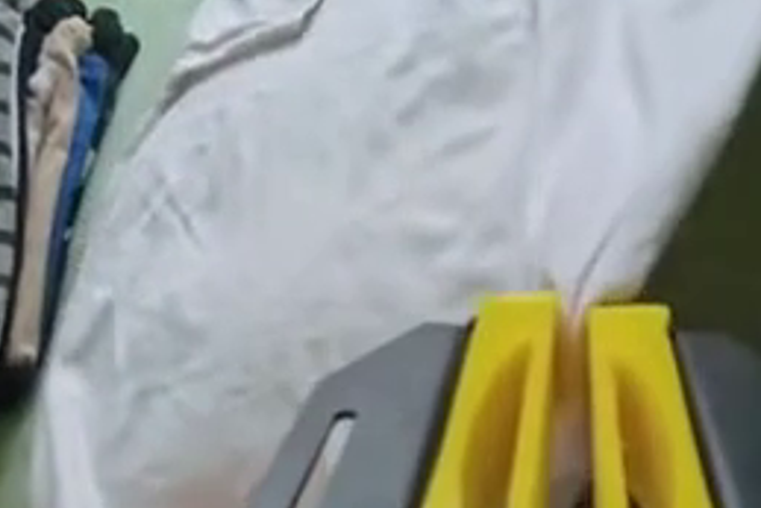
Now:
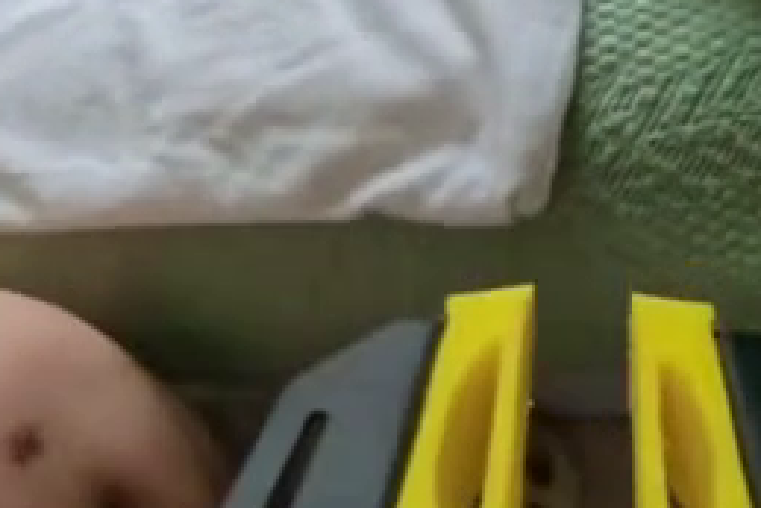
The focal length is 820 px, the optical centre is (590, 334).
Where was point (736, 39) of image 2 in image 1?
out of view
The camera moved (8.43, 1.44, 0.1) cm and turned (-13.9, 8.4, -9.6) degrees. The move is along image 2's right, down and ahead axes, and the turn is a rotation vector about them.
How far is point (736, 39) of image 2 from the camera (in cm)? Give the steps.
Same point in image 1: out of view, so can't triangulate
Estimated depth ≈ 27.6 cm
